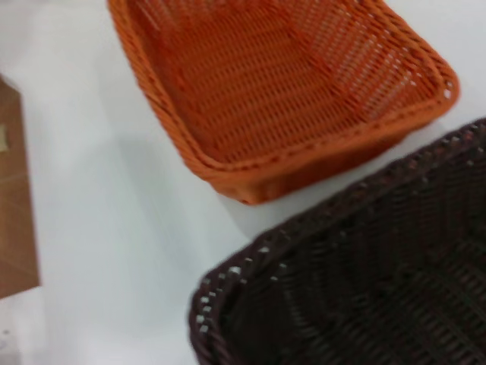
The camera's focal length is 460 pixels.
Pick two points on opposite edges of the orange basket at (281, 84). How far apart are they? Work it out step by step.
Physical size ≈ 20.6 cm
Edge pixels: (149, 102), (455, 102)
Apparent size = 455 - 149 = 306 px
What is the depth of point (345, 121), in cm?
39.7
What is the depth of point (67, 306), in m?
0.331
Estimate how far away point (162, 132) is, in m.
0.417
